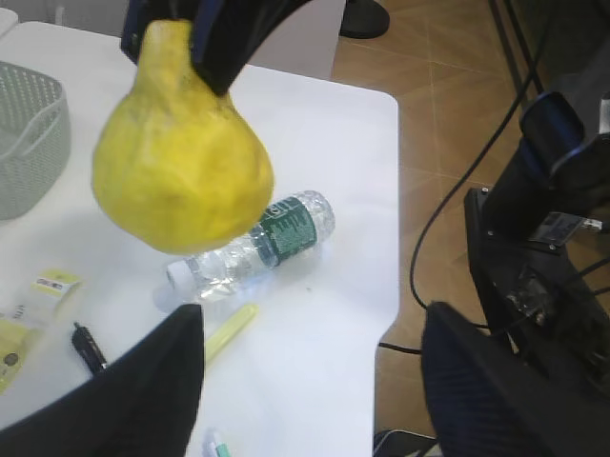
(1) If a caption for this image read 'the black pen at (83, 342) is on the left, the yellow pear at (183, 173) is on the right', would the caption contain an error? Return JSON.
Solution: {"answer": "no"}
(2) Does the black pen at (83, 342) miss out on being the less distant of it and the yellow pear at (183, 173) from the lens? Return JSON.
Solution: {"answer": "yes"}
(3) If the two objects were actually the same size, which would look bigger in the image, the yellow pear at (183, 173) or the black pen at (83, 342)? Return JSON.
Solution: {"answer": "the yellow pear"}
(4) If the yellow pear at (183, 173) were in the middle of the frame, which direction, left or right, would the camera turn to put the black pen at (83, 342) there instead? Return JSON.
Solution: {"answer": "left"}
